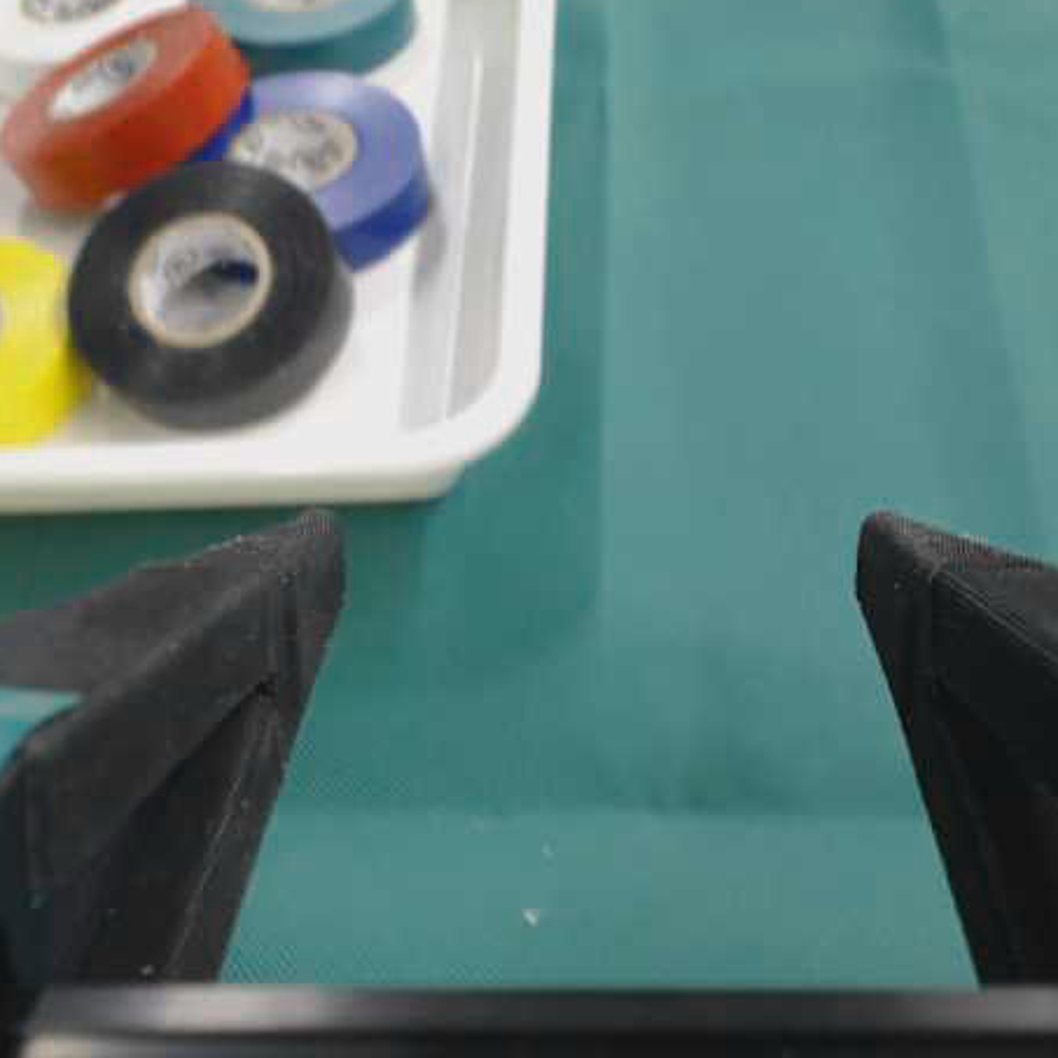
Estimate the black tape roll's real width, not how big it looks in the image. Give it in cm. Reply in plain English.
The span of the black tape roll from edge to edge is 6.8 cm.
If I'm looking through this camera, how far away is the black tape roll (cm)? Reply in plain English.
Along the camera's viewing axis, the black tape roll is 41.3 cm out.
